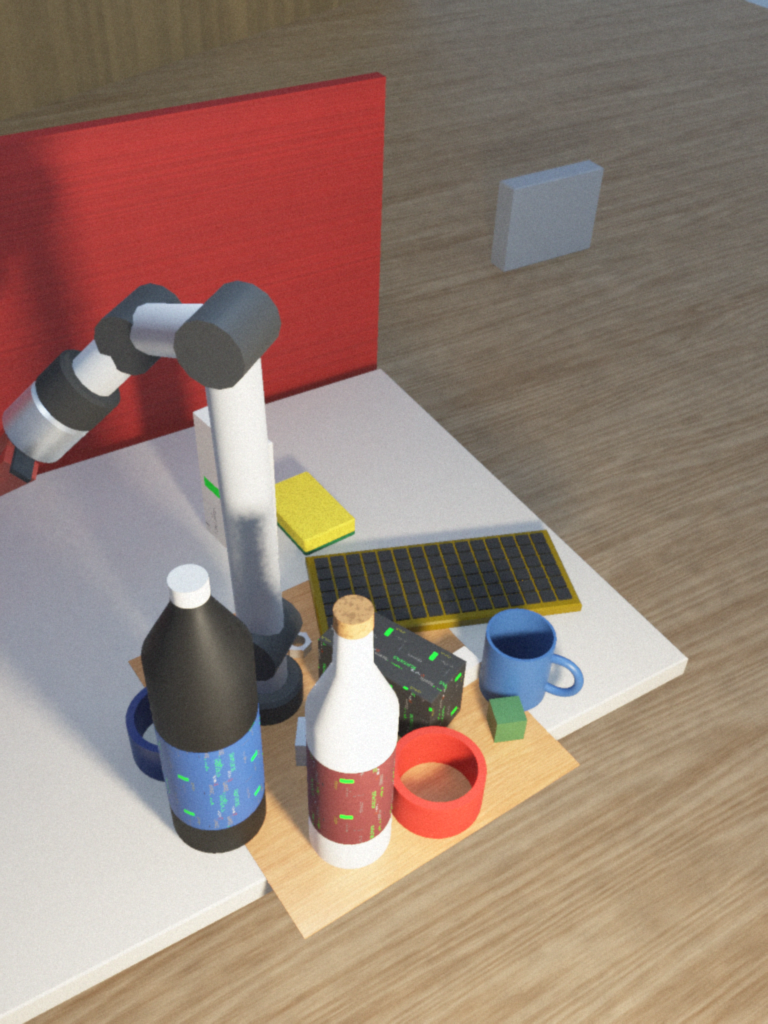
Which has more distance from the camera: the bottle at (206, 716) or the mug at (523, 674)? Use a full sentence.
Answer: Comparing the bottle at (206, 716) and the mug at (523, 674), the more distant object is the mug.
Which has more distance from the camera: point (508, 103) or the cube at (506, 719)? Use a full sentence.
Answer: Comparing point (508, 103) and the cube at (506, 719), the more distant object is point (508, 103).
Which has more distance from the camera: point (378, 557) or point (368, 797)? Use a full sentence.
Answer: Comparing point (378, 557) and point (368, 797), the more distant object is point (378, 557).
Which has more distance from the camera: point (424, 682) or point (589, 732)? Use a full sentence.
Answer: Comparing point (424, 682) and point (589, 732), the more distant object is point (589, 732).
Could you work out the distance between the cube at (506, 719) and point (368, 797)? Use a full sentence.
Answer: A string stretched from the cube at (506, 719) to point (368, 797) would measure 213 millimetres.
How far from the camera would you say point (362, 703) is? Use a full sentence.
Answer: Looking through the camera, point (362, 703) is about 778 millimetres away.
